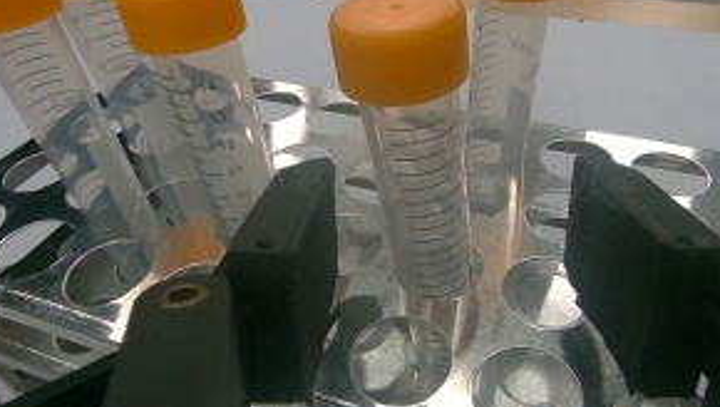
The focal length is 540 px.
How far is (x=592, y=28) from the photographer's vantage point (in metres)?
0.353

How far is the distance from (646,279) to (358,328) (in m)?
0.056

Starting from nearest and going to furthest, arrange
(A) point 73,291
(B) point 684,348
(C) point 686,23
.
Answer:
(B) point 684,348
(A) point 73,291
(C) point 686,23

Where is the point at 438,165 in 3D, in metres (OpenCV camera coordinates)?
(0.014, -0.007, 0.093)

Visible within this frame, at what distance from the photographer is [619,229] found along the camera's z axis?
3.06 inches

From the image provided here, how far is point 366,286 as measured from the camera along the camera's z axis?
115 mm

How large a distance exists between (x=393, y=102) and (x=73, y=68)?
85 millimetres

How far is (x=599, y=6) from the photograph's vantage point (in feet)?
1.390

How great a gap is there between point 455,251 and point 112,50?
0.099 meters

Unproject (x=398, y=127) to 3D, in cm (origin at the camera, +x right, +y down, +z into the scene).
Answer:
(0.6, -1.2, 8.7)

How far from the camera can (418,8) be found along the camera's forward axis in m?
0.080

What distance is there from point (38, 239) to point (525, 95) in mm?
128

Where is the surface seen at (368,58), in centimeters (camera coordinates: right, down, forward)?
(0.1, -2.1, 7.8)

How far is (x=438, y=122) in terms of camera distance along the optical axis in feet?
0.289

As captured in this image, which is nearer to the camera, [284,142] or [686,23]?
[284,142]

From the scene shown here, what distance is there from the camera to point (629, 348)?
0.076 meters

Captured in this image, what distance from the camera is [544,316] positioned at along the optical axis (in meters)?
0.103

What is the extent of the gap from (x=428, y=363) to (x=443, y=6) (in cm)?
6.3

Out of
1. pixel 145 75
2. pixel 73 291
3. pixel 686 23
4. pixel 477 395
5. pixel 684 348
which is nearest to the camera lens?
pixel 684 348

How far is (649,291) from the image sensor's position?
2.75 inches

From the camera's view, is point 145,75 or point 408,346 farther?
point 145,75

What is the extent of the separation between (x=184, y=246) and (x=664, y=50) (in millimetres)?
319

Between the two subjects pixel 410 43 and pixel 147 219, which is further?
pixel 147 219
